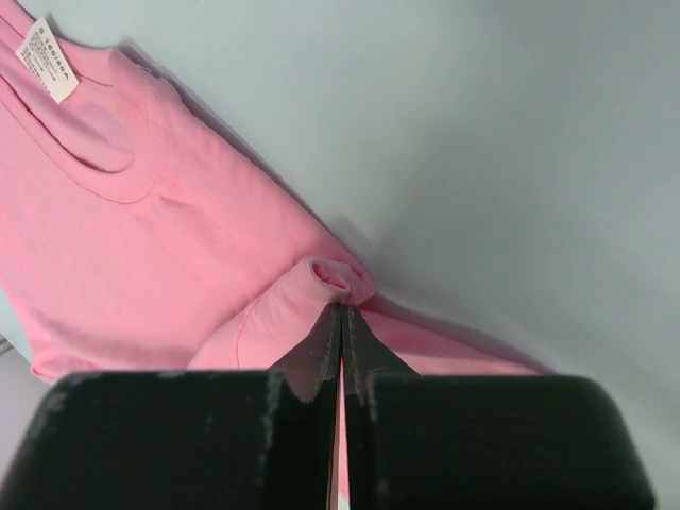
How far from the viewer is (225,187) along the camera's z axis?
0.176 metres

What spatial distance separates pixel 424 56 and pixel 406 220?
5.2cm

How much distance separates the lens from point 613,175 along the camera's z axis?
100mm

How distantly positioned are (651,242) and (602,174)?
0.022 m

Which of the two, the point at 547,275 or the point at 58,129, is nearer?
the point at 547,275

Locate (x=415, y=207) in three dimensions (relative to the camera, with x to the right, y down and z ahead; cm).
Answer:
(2.3, -1.6, 13.6)

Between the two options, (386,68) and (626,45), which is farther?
(386,68)

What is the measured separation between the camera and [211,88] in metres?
0.158

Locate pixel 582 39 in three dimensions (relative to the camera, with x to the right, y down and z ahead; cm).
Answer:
(5.2, -4.8, 9.0)

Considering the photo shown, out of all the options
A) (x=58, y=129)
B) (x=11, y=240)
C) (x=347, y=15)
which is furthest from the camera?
(x=11, y=240)

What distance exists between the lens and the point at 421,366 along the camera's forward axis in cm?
15.7

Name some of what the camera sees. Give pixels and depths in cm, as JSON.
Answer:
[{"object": "pink t-shirt", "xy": [335, 278], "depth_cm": 15.5}]

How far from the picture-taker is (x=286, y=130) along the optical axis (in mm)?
149

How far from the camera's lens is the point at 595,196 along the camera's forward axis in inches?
4.13

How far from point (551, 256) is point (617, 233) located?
0.059ft

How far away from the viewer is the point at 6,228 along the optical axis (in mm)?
362

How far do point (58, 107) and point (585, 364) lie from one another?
0.921 ft

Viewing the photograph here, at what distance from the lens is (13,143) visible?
0.274 meters
